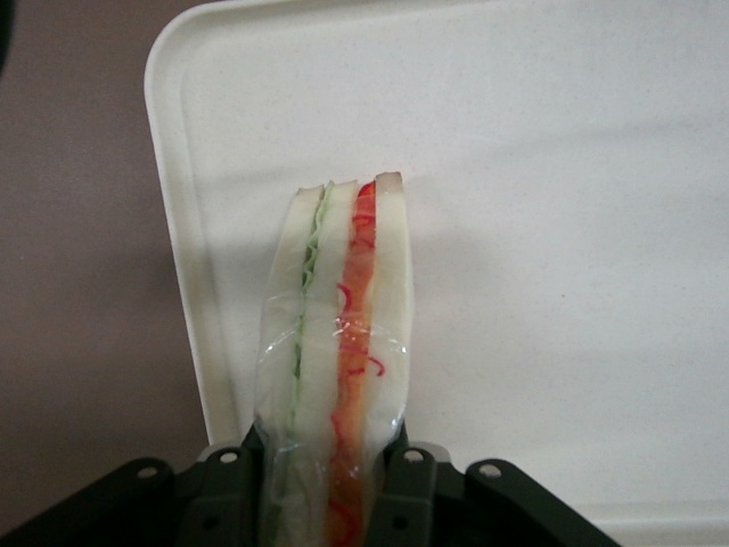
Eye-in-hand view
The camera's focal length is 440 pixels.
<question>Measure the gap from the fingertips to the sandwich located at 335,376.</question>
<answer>4.5 cm</answer>
